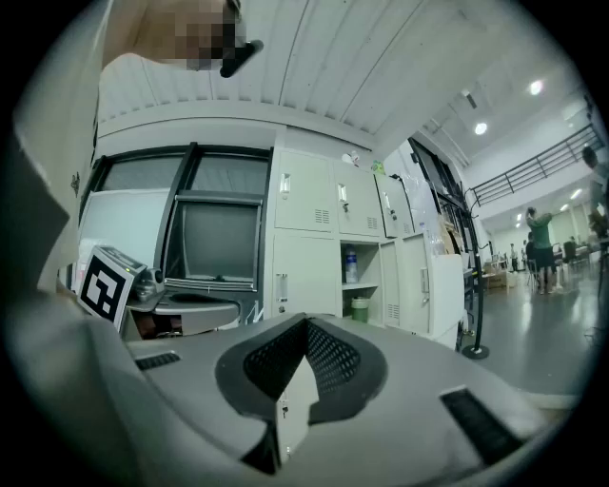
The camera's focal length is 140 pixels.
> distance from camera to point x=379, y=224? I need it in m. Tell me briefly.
Estimated at 0.726 m.
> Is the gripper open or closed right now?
The gripper's jaws can't be seen clearly enough to say for sure whether it is open or closed.
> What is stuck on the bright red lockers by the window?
The lockers are pale grey-white, not red.
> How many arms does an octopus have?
An octopus has eight arms.
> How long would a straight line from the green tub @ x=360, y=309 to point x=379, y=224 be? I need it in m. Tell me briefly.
They're about 0.456 m apart.
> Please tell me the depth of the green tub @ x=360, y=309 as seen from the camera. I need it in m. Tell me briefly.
Depth: 0.624 m.
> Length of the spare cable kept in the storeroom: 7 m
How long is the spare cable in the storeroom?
7 m
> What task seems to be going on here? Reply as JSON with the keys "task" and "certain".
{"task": "moving a hand-held gripper around near some lockers, perhaps to fetch or store an item", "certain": false}
